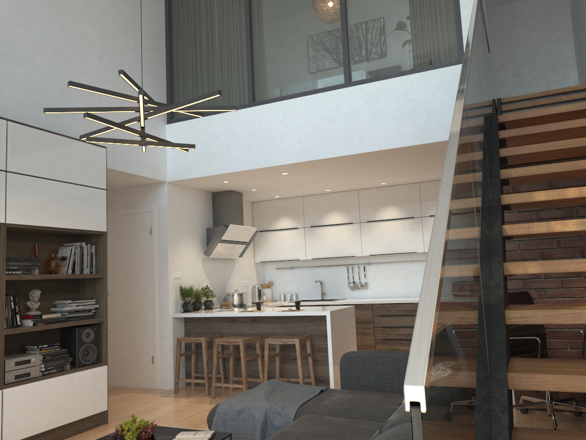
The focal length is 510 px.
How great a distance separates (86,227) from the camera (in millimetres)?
4420

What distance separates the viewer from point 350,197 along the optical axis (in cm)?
727

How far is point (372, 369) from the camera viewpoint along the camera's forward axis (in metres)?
3.53

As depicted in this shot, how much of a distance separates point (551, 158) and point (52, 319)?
3.85 m

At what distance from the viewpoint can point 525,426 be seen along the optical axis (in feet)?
12.6

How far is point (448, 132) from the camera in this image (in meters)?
4.73

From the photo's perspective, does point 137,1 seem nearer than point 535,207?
No

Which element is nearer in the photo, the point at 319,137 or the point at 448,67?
the point at 448,67

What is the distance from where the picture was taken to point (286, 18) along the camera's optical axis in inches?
221

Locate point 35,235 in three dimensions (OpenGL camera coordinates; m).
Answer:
(-2.20, -0.13, -4.34)

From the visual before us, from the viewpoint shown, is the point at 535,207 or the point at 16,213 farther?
the point at 16,213

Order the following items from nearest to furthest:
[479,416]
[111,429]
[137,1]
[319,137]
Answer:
[479,416]
[111,429]
[319,137]
[137,1]

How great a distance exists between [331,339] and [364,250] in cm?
230

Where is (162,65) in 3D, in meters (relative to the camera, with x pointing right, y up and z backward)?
(-1.58, 1.88, -6.17)

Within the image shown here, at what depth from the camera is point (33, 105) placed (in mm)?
4446

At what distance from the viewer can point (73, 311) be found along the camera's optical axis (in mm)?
4341

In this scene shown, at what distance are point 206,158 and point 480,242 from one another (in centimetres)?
453

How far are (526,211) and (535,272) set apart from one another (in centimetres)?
261

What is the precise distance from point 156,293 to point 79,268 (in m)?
1.58

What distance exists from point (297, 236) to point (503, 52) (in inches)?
185

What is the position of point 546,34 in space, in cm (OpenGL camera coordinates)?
(412, 300, -823)

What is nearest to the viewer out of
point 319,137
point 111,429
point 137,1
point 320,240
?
point 111,429

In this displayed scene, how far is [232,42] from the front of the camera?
5.88 meters
